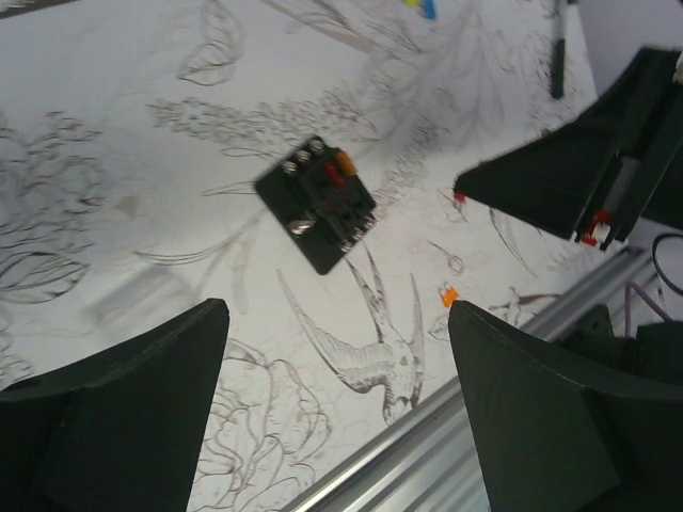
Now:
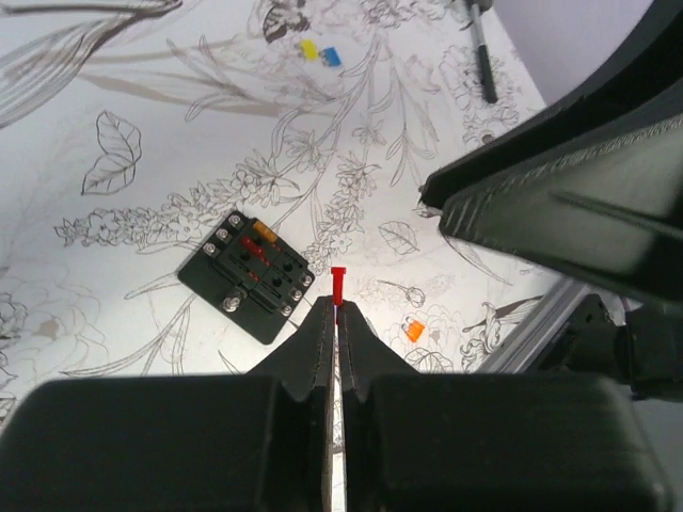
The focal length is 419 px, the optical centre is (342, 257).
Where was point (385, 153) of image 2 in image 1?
[457, 119]
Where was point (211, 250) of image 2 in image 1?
[292, 168]
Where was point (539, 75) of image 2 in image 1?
[602, 84]
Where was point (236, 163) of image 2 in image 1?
[324, 90]
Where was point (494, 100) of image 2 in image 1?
[559, 96]
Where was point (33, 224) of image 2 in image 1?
[130, 95]
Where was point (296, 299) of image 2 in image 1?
[356, 238]
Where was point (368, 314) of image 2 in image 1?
[414, 270]
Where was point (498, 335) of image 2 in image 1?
[517, 321]
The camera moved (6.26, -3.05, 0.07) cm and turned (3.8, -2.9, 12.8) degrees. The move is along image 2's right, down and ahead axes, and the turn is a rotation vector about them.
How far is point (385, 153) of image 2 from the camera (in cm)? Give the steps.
Same point in image 1: (457, 119)
Lens distortion: small
Corrected for the turn = (457, 119) rotated by (-3.8, 2.9, -12.8) degrees = (447, 123)
Shift in x = 447 − 385 = 62 px
Pixels from centre = 447 − 342 = 105 px
Depth = (focal length × move right − pixels from centre × move ahead) ÷ shift = (419 × 6.26 − 105 × 0.07) ÷ 62 = (2622.94 − 7.35) ÷ 62 = 2615.59 ÷ 62 = 42.2 cm
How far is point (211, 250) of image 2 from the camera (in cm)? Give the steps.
Same point in image 1: (292, 168)
Lens distortion: small
Corrected for the turn = (292, 168) rotated by (-3.8, 2.9, -12.8) degrees = (299, 208)
Shift in x = 299 − 211 = 88 px
Pixels from centre = 299 − 342 = -43 px
Depth = (focal length × move right − pixels from centre × move ahead) ÷ shift = (419 × 6.26 − (-43) × 0.07) ÷ 88 = (2622.94 − (-3.01)) ÷ 88 = 2625.95 ÷ 88 = 29.8 cm
